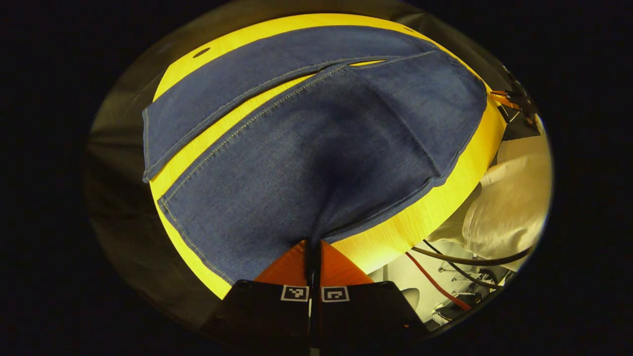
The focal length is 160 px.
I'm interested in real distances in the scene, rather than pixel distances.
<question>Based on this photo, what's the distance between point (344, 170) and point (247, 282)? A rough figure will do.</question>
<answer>The distance is about 5 in.</answer>
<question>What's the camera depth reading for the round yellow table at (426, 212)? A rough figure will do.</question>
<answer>5 in from the camera.</answer>
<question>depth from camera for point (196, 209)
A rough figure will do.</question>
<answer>Depth: 5 in.</answer>
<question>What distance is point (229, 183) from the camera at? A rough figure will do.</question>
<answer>Somewhere near 5 in.</answer>
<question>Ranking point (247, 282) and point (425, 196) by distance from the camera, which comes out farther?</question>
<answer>Point (425, 196) is farther.</answer>
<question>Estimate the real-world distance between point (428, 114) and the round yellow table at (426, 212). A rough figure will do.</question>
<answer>Roughly 5 in in a straight line.</answer>
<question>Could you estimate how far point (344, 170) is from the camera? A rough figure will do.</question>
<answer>It's roughly 5 in from the lens.</answer>
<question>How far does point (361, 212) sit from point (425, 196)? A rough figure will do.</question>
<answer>I'd say 3 in.</answer>
